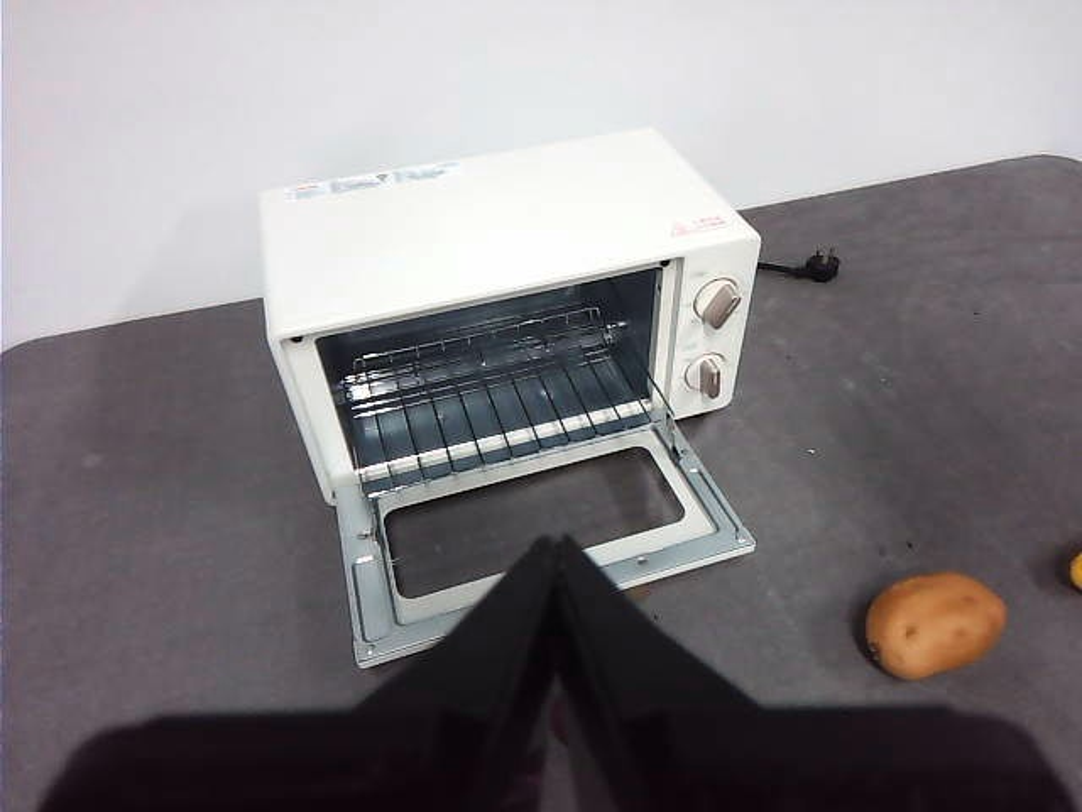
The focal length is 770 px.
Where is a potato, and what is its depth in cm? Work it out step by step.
Pixel: (937, 621)
Endpoints: (867, 642), (1002, 602)
Apparent size = sqrt((1002 - 867)**2 + (642 - 602)**2) = 141 px
Real size ~ 9.2 cm
Distance from the camera = focal length * real size / apparent size = 770 * 9.2 / 141 = 50.2 cm
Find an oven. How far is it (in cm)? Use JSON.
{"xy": [491, 322], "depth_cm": 74.7}
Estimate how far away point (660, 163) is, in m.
0.65
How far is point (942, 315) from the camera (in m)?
0.82
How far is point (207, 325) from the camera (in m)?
0.85
